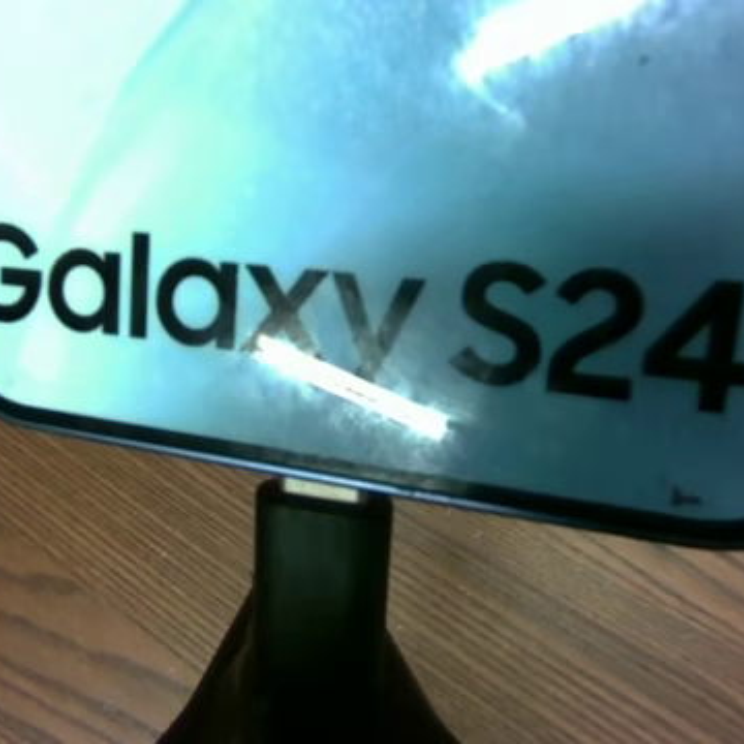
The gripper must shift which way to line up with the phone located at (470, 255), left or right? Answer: right
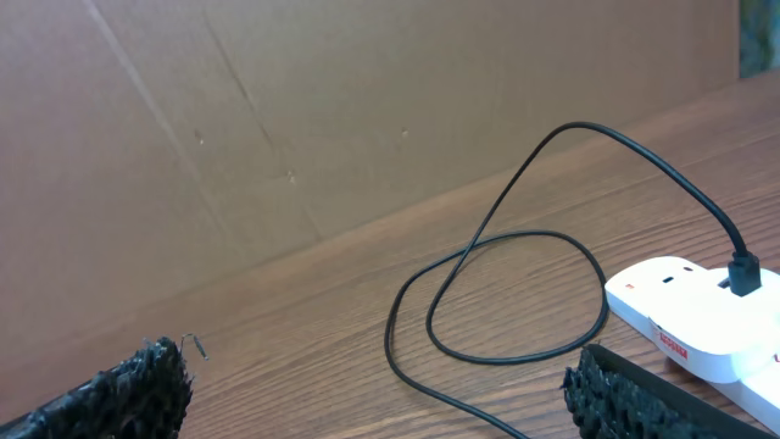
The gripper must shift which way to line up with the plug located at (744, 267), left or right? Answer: right
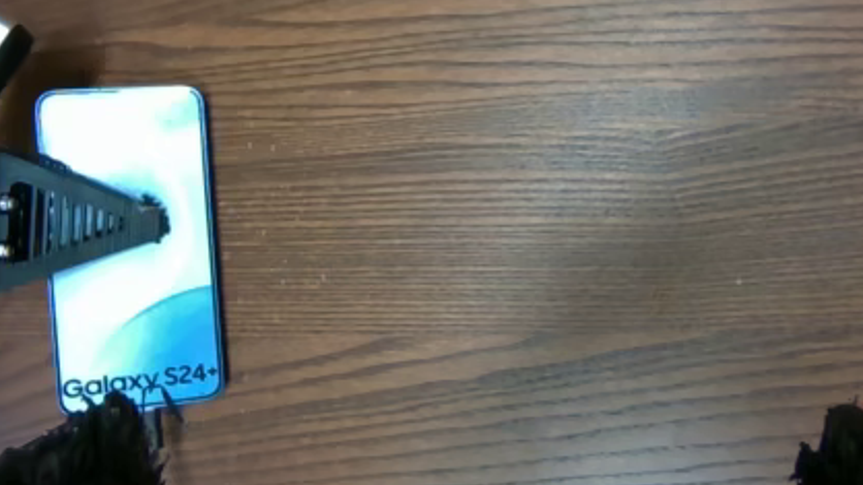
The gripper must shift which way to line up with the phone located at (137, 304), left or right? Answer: left
